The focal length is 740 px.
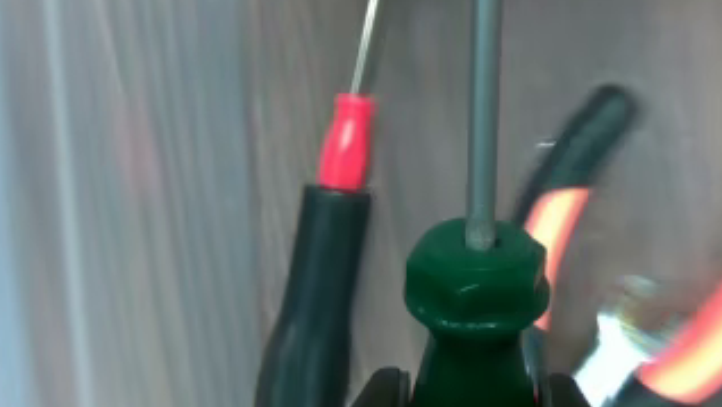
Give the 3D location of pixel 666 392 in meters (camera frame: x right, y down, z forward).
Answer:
(0.079, 0.049, 0.186)

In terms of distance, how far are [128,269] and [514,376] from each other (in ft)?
0.509

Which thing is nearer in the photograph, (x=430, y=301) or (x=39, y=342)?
(x=430, y=301)

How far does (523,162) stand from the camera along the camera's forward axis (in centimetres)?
19.7

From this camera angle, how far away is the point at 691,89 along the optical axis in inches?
7.40

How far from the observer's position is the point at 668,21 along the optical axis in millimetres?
186

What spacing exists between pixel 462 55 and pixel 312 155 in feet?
0.160

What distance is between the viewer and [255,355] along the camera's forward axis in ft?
0.706

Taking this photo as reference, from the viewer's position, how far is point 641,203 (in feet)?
0.639

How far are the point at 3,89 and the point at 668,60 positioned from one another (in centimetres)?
18.0

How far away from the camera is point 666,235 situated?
0.195m

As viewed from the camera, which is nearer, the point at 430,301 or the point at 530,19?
the point at 430,301

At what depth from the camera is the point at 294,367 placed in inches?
7.43

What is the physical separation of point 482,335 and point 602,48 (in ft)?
0.435

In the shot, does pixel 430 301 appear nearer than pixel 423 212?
Yes

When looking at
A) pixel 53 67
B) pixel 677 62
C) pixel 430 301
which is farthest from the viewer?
pixel 53 67

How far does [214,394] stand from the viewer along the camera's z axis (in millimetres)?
219

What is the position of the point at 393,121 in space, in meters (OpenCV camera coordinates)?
(0.009, -0.022, 0.199)

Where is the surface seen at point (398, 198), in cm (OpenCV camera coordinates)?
(1.1, -0.1, 20.3)

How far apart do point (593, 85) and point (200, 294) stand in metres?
0.122

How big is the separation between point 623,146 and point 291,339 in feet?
0.328

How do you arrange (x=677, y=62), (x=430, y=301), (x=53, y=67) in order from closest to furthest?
(x=430, y=301) → (x=677, y=62) → (x=53, y=67)

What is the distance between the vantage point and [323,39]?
0.198 metres
